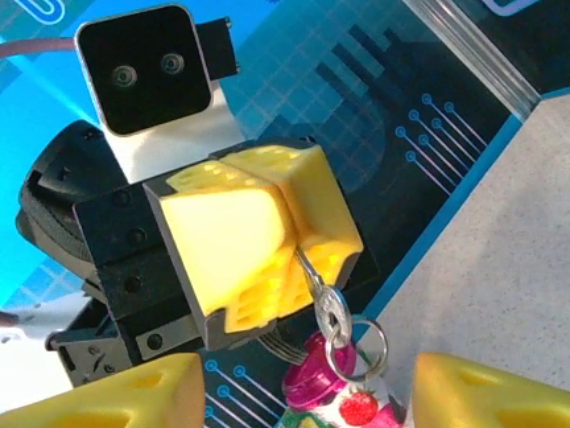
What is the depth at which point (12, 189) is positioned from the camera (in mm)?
701

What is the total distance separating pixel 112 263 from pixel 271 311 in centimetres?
6.3

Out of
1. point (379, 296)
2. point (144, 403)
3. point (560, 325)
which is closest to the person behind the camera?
point (144, 403)

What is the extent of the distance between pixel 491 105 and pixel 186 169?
2.656ft

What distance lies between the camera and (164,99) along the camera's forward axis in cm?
19.3

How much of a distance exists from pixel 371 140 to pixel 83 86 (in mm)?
434

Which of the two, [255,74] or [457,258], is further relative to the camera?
[255,74]

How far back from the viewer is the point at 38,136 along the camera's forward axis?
70.4 cm

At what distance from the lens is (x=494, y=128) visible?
0.87 metres

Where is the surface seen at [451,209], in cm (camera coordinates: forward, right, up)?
(81.5, 26.6, 0.8)

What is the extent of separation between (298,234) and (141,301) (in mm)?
89

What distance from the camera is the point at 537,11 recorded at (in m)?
0.71

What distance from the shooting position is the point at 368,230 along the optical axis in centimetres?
82.3

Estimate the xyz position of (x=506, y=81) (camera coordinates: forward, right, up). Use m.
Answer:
(0.845, 0.372, 0.223)

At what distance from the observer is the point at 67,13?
0.71 m

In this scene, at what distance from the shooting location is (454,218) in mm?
765

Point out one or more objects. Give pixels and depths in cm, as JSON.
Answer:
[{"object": "key", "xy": [330, 312], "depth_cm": 11.9}]

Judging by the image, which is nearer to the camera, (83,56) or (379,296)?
(83,56)
